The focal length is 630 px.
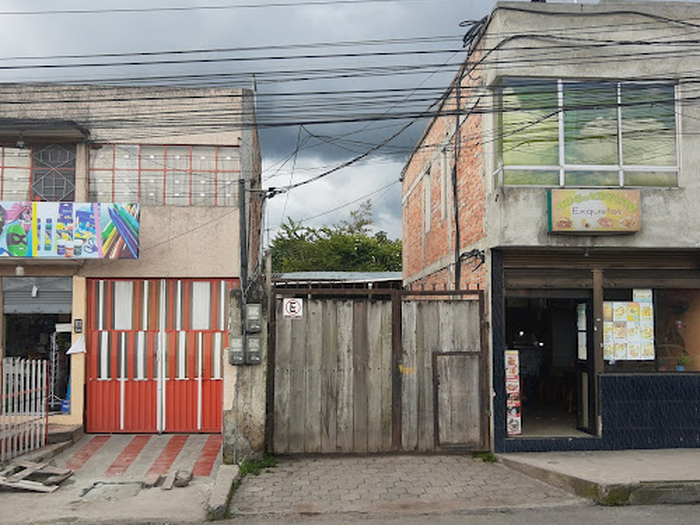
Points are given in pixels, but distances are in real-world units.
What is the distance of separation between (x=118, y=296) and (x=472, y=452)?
20.7 ft

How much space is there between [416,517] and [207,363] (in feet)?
18.0

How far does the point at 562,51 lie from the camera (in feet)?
29.3

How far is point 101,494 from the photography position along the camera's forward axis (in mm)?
7162

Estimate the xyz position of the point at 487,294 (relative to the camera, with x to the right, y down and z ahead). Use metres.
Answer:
(1.94, 0.45, 8.86)

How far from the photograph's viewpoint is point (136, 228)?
33.7 ft

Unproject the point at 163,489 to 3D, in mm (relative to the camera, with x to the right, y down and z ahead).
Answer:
(-2165, 2631, 7320)

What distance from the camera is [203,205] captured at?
11.1 meters

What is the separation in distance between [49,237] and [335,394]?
5.15m

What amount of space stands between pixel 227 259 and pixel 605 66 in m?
6.60

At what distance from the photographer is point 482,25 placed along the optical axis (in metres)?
9.60

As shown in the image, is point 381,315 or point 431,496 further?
point 381,315

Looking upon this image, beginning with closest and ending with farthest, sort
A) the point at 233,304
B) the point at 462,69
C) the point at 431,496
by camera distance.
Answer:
the point at 431,496 < the point at 233,304 < the point at 462,69

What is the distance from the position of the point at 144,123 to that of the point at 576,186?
7.12 meters

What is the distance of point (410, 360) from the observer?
29.1 ft

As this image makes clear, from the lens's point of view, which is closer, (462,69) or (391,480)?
(391,480)

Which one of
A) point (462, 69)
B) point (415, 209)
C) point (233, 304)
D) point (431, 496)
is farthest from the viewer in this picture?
point (415, 209)

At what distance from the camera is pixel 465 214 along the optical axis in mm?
10052

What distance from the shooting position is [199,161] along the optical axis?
11.2 meters

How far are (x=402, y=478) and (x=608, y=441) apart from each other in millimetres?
3179

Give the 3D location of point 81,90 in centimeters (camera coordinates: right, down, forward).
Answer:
(-458, -294, 1100)

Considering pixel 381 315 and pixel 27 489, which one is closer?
pixel 27 489

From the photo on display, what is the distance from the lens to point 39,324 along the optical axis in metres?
10.8
